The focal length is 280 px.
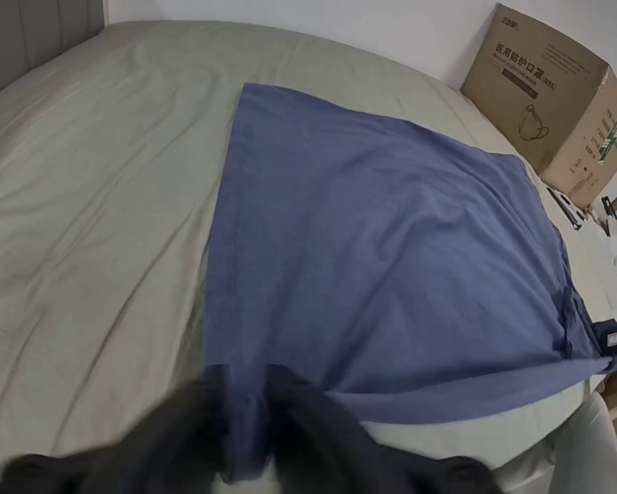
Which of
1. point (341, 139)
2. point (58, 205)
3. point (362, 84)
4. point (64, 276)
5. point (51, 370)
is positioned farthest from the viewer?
point (362, 84)

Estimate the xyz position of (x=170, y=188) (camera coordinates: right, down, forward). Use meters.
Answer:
(-0.123, -0.054, 0.227)

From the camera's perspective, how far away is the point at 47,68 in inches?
13.11

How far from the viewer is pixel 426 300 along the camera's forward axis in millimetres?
238

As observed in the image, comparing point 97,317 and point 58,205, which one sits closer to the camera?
point 97,317

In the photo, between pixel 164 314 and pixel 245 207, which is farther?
pixel 245 207

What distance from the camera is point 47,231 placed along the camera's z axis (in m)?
0.161

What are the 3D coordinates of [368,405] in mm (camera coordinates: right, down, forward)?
(40, 93, 151)

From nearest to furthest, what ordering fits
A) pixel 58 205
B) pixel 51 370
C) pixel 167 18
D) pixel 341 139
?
pixel 51 370 → pixel 58 205 → pixel 341 139 → pixel 167 18

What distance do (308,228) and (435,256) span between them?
0.454 feet

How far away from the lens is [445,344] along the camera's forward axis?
20.2 cm

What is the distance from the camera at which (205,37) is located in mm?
558

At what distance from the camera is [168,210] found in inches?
8.38

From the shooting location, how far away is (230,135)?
0.297 m

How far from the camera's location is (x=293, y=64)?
529mm

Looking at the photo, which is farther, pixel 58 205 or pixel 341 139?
pixel 341 139

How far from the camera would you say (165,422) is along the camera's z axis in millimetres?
58

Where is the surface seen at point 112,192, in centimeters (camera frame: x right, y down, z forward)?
(-17.4, -5.0, 20.5)

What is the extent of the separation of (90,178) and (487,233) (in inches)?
18.32

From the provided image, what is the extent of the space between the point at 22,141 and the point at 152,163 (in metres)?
0.208

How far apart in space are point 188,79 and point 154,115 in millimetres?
137

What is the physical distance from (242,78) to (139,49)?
0.296 meters

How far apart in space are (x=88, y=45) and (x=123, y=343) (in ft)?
2.607
